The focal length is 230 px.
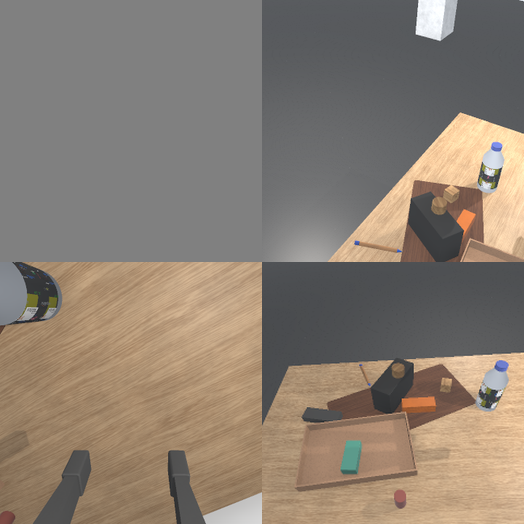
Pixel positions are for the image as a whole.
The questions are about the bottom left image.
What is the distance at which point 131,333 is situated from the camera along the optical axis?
0.308 metres

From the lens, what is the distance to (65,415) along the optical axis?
13.94 inches

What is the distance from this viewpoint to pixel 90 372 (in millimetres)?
329

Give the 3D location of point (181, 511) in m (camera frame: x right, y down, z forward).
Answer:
(0.018, 0.041, 0.079)

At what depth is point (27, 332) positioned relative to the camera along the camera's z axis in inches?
12.40

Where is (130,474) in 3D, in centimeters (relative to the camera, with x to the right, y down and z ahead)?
(0.0, 13.6, 38.6)

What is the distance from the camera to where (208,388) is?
1.078 feet

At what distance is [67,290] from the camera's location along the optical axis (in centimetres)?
29.4

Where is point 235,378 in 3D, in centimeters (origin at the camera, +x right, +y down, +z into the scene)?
(15.0, -2.1, 32.1)

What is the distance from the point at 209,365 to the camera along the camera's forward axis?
317 mm

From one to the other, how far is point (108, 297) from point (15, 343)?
141mm

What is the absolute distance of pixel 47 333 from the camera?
0.314 metres

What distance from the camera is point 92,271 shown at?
28.5 centimetres
